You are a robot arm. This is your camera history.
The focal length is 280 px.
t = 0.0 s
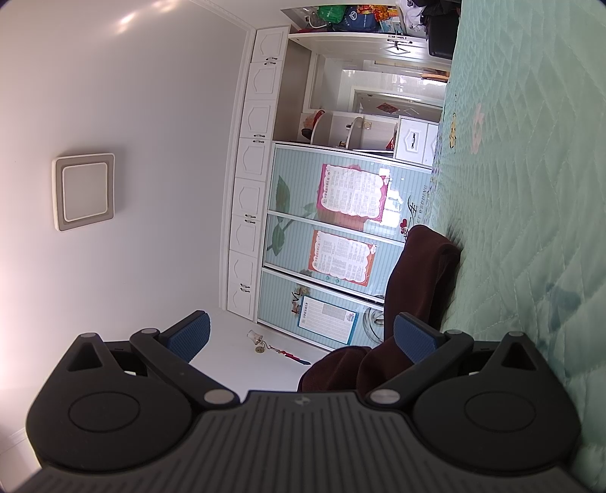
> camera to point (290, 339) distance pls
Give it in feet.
10.3 feet
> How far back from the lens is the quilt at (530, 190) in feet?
0.3 feet
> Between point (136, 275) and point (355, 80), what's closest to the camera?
point (136, 275)
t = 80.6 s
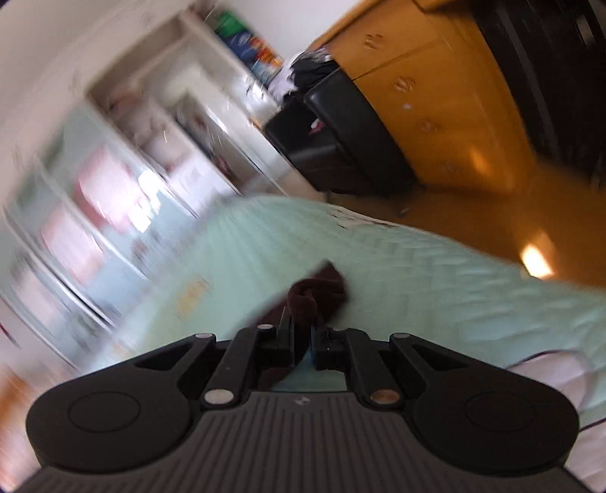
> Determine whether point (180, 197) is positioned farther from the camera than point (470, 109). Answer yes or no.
yes
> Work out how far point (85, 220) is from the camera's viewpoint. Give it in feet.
6.2 feet
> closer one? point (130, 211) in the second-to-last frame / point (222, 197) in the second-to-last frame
point (130, 211) in the second-to-last frame
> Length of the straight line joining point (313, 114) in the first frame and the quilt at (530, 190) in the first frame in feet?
10.0 feet
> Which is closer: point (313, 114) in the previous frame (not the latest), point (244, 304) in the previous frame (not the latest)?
point (313, 114) in the previous frame (not the latest)
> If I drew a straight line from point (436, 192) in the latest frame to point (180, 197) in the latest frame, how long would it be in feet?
6.3 feet
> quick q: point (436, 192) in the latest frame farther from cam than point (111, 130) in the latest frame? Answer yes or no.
no
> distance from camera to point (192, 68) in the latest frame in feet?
8.8 feet
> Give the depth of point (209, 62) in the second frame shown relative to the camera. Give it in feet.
7.7 feet
